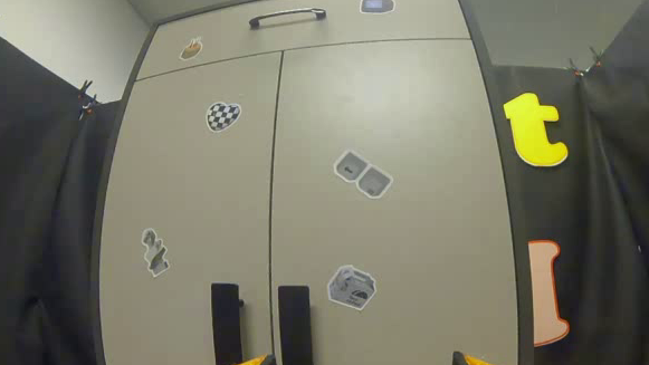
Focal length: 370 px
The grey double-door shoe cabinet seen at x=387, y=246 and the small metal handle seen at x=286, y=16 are 406 mm apart.
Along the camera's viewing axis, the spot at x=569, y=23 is 1758 mm out.
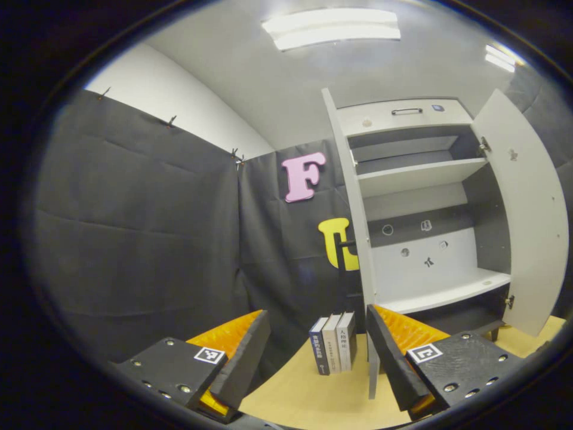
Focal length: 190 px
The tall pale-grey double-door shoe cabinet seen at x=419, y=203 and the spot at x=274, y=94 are 2113 mm apart.
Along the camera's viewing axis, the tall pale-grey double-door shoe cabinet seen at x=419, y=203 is 663 mm out.
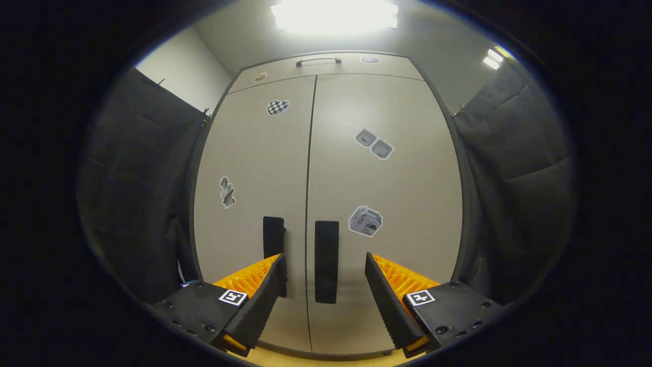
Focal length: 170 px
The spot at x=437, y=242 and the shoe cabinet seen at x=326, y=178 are 205 mm apart.
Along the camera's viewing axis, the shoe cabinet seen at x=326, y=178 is 234 mm out.
